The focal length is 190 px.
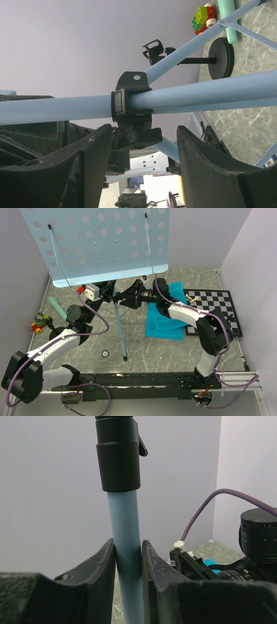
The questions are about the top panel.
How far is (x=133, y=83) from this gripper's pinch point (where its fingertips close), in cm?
3.7

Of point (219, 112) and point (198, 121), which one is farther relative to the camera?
point (198, 121)

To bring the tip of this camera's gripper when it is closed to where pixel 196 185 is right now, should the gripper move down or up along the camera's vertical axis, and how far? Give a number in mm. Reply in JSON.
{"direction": "down", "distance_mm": 18}

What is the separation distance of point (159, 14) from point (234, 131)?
402 mm

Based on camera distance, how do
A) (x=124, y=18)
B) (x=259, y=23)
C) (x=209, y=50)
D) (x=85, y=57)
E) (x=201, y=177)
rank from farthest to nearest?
(x=85, y=57) > (x=124, y=18) > (x=209, y=50) > (x=259, y=23) > (x=201, y=177)

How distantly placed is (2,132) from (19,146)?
0.018 m

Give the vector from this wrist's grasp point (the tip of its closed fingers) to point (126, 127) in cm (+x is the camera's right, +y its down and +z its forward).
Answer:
(-1.3, -0.1, -1.1)

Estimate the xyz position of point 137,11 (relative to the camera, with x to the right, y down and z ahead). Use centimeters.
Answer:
(-0.1, -27.7, 56.3)

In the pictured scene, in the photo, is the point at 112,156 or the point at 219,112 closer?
the point at 112,156

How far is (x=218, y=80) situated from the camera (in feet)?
0.333

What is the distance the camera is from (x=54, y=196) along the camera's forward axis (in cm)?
6.4

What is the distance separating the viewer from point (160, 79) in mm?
692

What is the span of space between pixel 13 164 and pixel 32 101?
0.084m

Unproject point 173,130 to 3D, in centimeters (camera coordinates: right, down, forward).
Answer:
(15.9, 11.9, 83.6)

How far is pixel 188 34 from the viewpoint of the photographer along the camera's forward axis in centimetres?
60.5

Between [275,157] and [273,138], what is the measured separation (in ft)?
0.107

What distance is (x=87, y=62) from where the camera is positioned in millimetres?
643

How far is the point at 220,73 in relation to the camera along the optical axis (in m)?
0.457

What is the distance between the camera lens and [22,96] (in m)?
0.179

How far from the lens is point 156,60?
468 mm

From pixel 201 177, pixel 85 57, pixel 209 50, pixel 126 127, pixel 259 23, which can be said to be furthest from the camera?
pixel 85 57

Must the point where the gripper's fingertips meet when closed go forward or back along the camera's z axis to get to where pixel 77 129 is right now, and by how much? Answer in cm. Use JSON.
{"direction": "forward", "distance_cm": 10.7}

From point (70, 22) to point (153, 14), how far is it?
251 mm

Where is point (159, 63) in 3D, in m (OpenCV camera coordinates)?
(0.021, -0.040, 0.183)

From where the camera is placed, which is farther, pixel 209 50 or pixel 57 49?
pixel 57 49

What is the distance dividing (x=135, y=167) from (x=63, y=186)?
1.533 feet

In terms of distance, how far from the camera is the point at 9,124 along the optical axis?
0.155 metres
